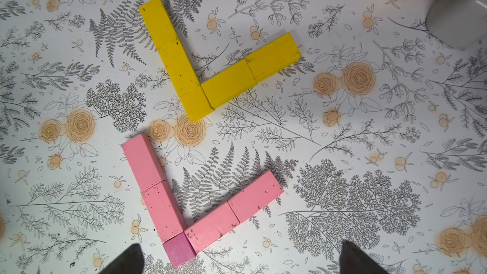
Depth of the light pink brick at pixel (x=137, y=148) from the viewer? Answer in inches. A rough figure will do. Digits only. 10
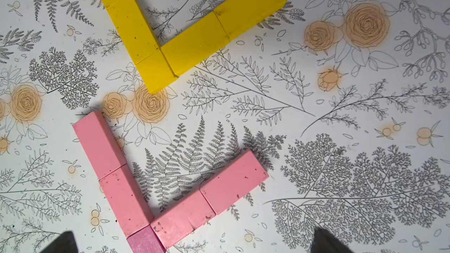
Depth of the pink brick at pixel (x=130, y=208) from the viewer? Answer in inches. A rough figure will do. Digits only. 9
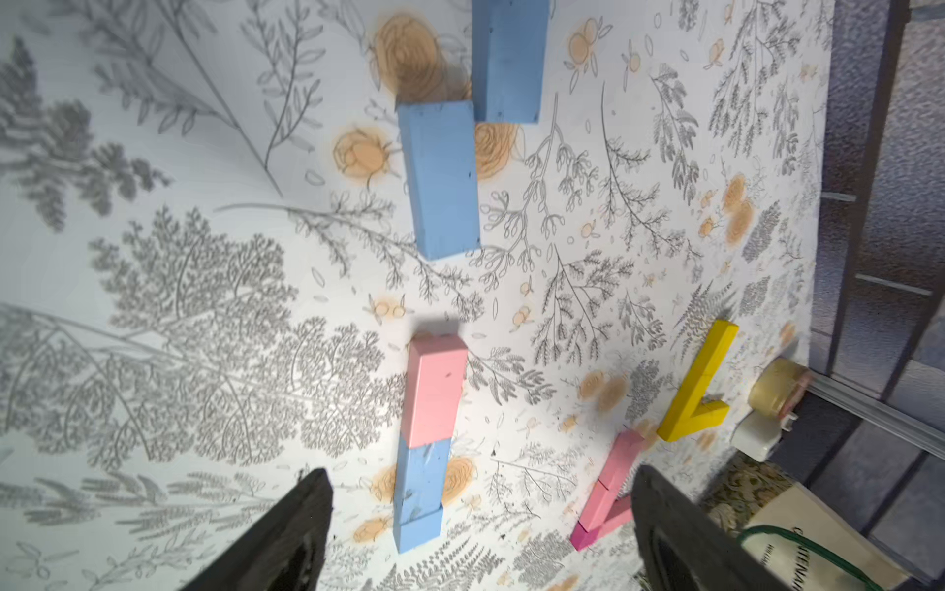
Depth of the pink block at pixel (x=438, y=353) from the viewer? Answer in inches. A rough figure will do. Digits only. 7
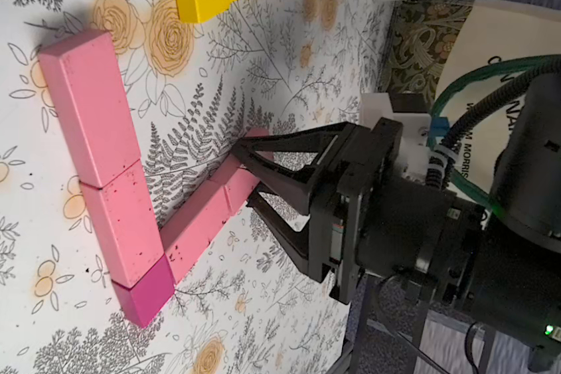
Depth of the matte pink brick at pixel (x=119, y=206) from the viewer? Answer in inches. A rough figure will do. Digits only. 9
